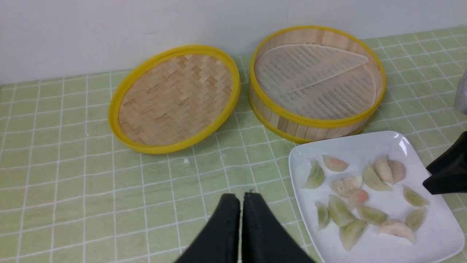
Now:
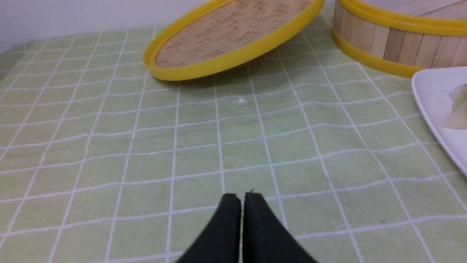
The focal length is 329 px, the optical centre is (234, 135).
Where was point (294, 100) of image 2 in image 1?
[220, 163]
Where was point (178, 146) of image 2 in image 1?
[146, 203]
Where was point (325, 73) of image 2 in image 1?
[241, 135]
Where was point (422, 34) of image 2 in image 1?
[297, 124]
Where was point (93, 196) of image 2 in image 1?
[98, 246]
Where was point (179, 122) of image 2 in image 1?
[145, 182]
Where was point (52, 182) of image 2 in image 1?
[67, 236]
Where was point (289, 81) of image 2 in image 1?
[218, 143]
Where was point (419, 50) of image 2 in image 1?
[297, 130]
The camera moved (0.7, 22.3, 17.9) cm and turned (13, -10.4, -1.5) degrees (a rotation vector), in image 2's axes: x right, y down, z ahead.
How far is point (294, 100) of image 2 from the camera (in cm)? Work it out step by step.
Match in image 1: (220, 163)
Lens distortion: small
With the camera's turn undone = (220, 163) rotated by (-13, 10.4, 1.5) degrees = (279, 242)
Parallax in y = 242 - 100 = 142 px
Pixels from centre = 242 - 135 = 107 px
Depth = (focal length * move down - pixels from centre * move ahead) / parallax = (329 * 22.3 - 107 * 17.9) / 142 = (7336.7 - 1915.3) / 142 = 5421.4 / 142 = 38.2 cm
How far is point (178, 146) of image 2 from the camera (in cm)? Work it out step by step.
Match in image 1: (146, 203)
Lens distortion: small
With the camera's turn undone = (146, 203) rotated by (-13, 10.4, 1.5) degrees = (201, 281)
Parallax in y = 281 - 146 = 135 px
Pixels from centre = 281 - 135 = 146 px
Depth = (focal length * move down - pixels from centre * move ahead) / parallax = (329 * 22.3 - 146 * 17.9) / 135 = (7336.7 - 2613.4) / 135 = 4723.3 / 135 = 35.0 cm
